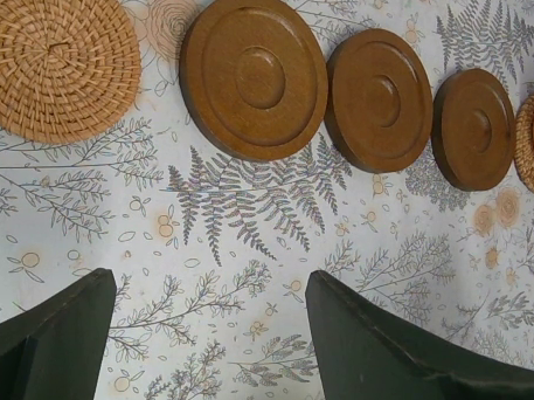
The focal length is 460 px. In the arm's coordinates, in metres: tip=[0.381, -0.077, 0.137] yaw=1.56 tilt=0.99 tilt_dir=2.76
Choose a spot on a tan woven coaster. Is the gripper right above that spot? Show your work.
Tan woven coaster: pixel (42, 48)
Where the gripper would land: (106, 258)
Error right in the picture: about -0.036 m
Error up in the picture: about 0.111 m
Picture right, in the arm's axes = (cos(yaw), sin(yaw)) = (cos(1.56), sin(1.56)) = (0.011, 1.000)
Picture up, in the arm's axes = (-sin(yaw), cos(yaw)) = (-1.000, 0.011)
Move = error right * picture right + error up * picture up = -0.036 * (0.011, 1.000) + 0.111 * (-1.000, 0.011) = (-0.111, -0.035) m
Target = tip + move = (0.381, -0.077) + (-0.111, -0.035) = (0.270, -0.112) m
Distance to move = sqrt((-0.111)^2 + (-0.035)^2) = 0.116 m
Lined up (within 0.02 m)? 0.116 >= 0.02, so no
